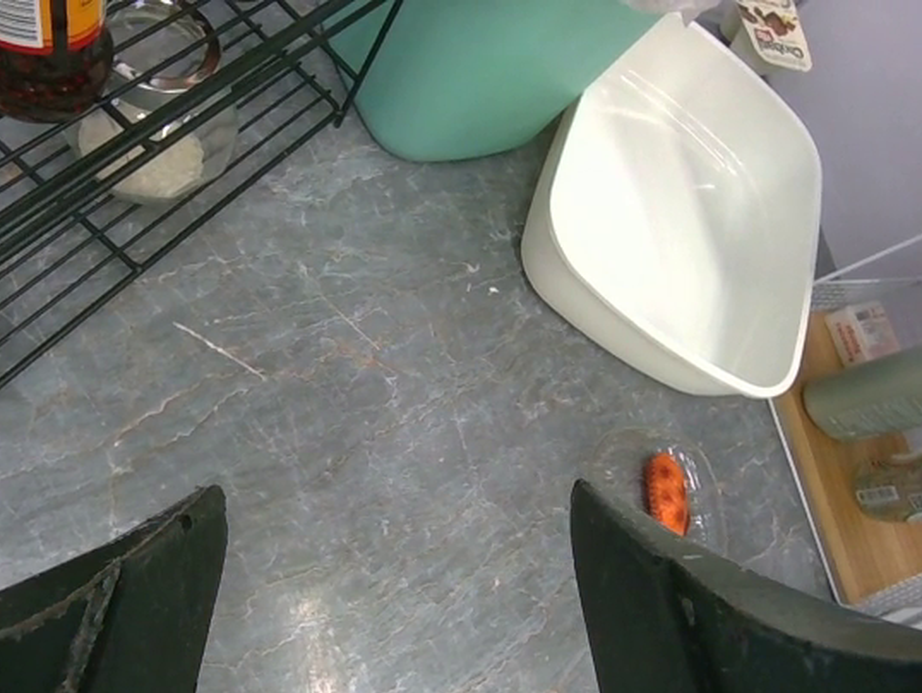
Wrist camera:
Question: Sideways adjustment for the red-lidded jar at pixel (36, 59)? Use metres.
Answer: 0.136 metres to the left

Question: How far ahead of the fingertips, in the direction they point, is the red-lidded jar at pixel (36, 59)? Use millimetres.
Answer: 184 millimetres

